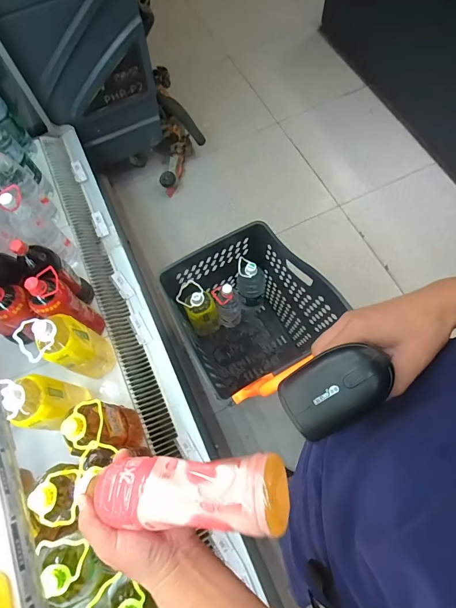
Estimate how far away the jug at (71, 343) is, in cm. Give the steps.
Endpoints: (15, 332), (117, 359)
Actual size ≈ 26.7 cm
Size in pixels = √((117 − 15)² + (359 − 332)²) = 106 px
Focal length ≈ 350 px
Distance = focal length × actual size ÷ size in pixels = 350 × 26.7 ÷ 106 = 88.2 cm
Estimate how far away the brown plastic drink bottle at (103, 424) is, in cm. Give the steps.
Endpoints: (60, 431), (141, 422)
Actual size ≈ 18.8 cm
Size in pixels = √((141 − 60)² + (431 − 422)²) = 81 px
Distance = focal length × actual size ÷ size in pixels = 350 × 18.8 ÷ 81 = 81.2 cm
